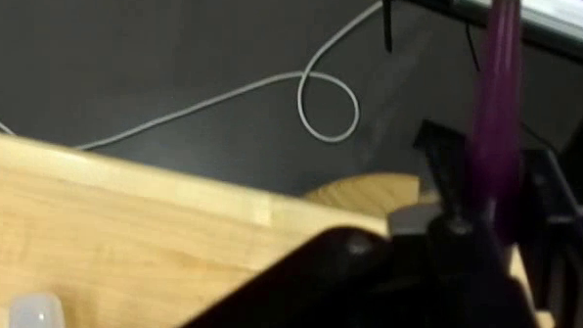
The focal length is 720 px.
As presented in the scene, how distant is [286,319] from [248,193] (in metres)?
0.327

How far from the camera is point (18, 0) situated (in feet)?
5.686

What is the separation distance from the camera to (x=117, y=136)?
1.579 meters

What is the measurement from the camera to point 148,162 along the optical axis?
5.088 feet

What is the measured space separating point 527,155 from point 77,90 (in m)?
1.573

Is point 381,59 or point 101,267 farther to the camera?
point 381,59

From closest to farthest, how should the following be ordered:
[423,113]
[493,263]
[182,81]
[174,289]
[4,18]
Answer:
[493,263] → [174,289] → [423,113] → [182,81] → [4,18]

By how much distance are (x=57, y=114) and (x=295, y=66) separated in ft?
1.744

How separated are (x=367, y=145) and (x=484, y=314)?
1396 millimetres

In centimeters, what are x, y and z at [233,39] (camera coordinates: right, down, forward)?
(-12.8, -27.9, 161.1)

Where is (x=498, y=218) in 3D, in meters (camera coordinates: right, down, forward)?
(0.045, 0.012, 0.153)

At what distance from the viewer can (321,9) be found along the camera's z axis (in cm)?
160.1

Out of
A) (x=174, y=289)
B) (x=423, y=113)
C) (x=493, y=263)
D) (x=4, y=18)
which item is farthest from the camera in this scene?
(x=4, y=18)

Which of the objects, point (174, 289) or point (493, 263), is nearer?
point (493, 263)

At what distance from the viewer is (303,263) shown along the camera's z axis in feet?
0.381

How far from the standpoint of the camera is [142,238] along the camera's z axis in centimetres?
42.9

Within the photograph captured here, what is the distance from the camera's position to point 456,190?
0.145 m

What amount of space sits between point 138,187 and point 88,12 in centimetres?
135.7

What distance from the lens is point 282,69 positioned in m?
1.570

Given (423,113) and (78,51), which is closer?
(423,113)

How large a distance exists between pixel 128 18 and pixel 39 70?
0.744 ft

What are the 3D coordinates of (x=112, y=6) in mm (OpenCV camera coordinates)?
(-411, -365, 1688)

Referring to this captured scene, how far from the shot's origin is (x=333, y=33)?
157.6cm
